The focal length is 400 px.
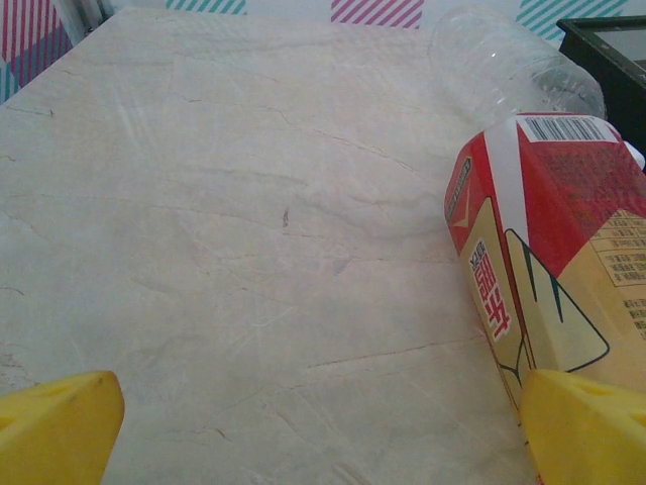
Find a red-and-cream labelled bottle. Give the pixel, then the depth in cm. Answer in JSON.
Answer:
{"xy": [555, 263], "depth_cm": 12.2}

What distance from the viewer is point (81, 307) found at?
17.4 cm

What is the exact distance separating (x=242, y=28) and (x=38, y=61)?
0.656 ft

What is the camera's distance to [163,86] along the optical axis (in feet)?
0.98

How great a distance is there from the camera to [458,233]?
183 mm

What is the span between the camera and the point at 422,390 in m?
0.15

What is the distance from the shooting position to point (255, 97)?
0.29 meters

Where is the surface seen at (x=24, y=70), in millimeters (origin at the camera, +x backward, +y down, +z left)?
(-363, -161, 271)

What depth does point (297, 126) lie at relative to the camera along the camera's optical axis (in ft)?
0.87

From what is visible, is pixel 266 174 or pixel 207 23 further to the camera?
pixel 207 23

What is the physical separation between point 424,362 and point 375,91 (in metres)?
0.21

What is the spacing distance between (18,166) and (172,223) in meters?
0.12

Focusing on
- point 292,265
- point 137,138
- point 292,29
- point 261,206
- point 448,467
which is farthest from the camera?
point 292,29

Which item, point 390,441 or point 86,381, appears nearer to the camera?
point 86,381

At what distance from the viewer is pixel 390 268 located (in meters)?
0.19

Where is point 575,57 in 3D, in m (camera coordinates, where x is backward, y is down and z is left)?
(-0.267, -0.127, -0.176)

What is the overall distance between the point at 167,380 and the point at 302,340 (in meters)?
0.06

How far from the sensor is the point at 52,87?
296mm
